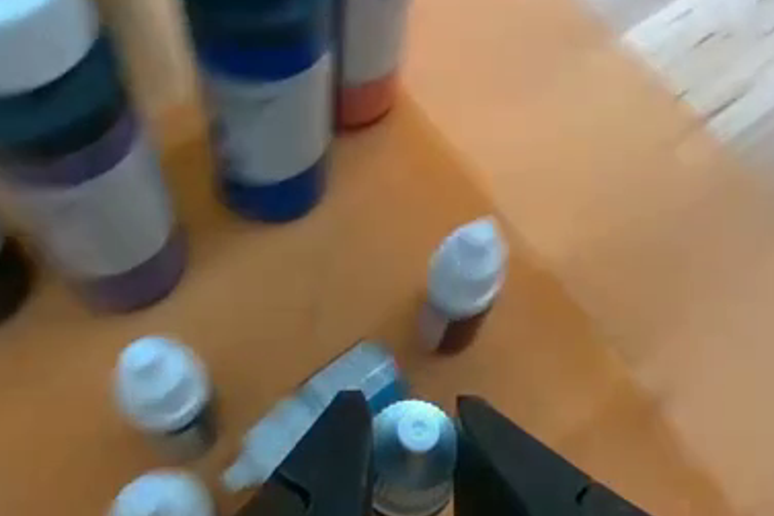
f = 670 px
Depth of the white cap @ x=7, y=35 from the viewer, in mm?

Approx. 106 millimeters

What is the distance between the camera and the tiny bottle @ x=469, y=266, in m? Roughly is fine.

Approx. 0.15 meters

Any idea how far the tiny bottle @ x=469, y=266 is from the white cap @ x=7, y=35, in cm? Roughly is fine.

Approx. 10 centimeters

